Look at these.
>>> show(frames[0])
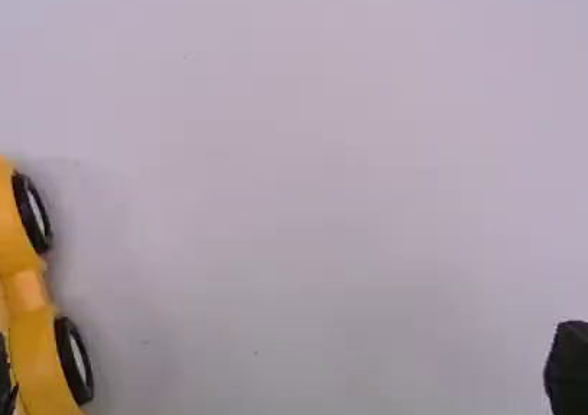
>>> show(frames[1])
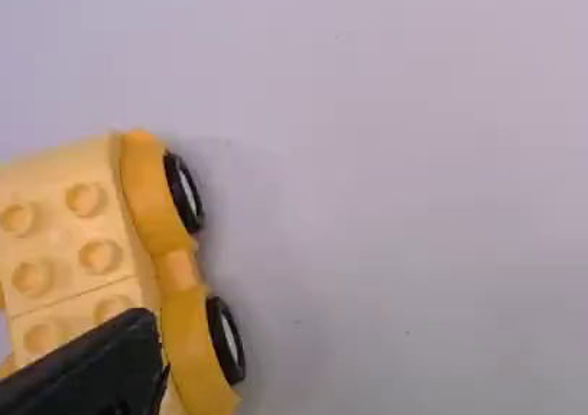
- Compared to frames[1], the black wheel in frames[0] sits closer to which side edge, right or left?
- left
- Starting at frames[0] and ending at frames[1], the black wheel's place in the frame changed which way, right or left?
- right
